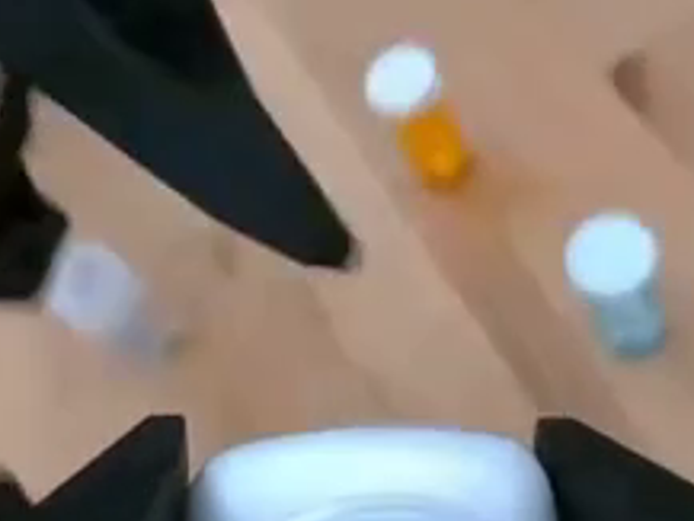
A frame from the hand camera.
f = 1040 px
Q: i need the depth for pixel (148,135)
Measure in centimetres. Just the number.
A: 13.4
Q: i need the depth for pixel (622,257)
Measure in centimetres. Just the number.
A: 31.5
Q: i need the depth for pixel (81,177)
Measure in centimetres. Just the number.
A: 48.6
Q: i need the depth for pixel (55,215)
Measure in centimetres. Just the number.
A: 21.5
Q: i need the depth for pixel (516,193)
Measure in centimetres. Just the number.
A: 40.7
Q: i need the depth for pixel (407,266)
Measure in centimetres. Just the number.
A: 40.8
